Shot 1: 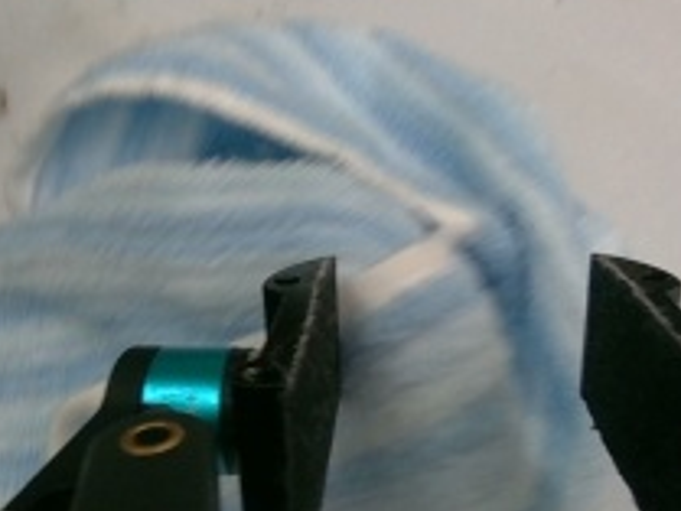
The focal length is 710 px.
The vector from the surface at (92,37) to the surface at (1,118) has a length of 6.3 cm.
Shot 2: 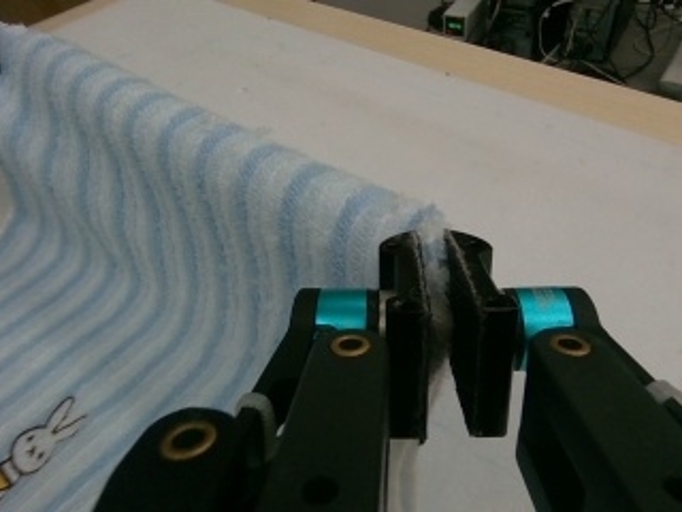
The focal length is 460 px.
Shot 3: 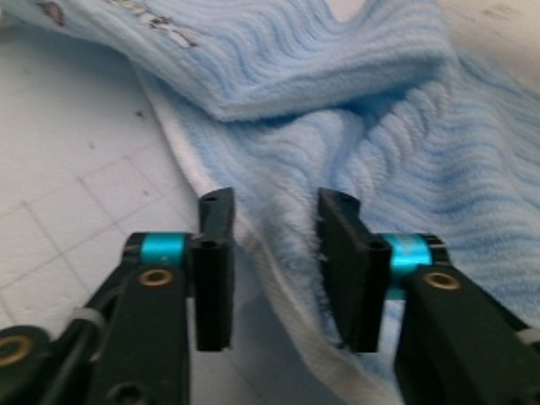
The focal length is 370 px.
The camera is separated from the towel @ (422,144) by 16.9 cm.
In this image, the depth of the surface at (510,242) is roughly 13.4 cm.
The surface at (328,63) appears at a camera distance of 16.3 cm.
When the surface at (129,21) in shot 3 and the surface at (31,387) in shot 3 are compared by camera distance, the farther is the surface at (129,21) in shot 3.
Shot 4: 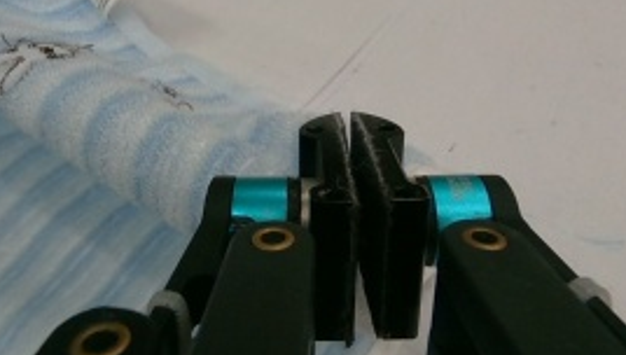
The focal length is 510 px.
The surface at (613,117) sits 19.2 cm from the camera.
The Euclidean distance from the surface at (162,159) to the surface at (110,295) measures 5.2 cm.
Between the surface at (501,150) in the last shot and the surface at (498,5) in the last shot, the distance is 8.5 cm.
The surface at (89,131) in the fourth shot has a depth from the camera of 16.1 cm.
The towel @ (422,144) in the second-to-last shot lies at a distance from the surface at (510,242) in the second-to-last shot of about 5.5 cm.
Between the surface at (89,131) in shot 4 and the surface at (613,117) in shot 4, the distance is 18.7 cm.
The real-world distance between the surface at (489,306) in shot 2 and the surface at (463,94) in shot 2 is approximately 25.7 cm.
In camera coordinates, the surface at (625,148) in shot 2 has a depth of 24.2 cm.
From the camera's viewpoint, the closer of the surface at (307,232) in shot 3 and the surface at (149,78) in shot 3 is the surface at (307,232) in shot 3.
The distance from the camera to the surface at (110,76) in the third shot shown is 16.9 cm.
